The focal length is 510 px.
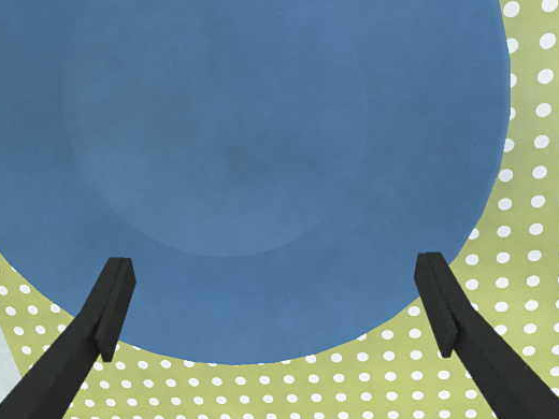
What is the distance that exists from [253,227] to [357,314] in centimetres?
6.5

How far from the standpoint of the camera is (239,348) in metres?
0.258

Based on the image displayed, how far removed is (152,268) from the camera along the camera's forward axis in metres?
0.259

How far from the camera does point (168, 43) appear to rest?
21.5 centimetres

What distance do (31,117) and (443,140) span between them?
0.606ft

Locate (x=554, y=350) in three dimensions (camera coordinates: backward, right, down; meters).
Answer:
(-0.267, 0.141, 0.073)

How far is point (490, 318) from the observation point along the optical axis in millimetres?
262

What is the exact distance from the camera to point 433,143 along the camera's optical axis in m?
0.213

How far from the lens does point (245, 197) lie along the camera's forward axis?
242mm

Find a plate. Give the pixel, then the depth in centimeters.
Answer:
[220,125], 22.9 centimeters

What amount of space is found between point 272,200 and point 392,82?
0.252ft

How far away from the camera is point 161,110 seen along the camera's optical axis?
0.748ft

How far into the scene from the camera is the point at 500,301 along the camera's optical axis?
25.7cm

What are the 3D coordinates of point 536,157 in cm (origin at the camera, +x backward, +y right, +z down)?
(-22.6, 11.3, -2.3)
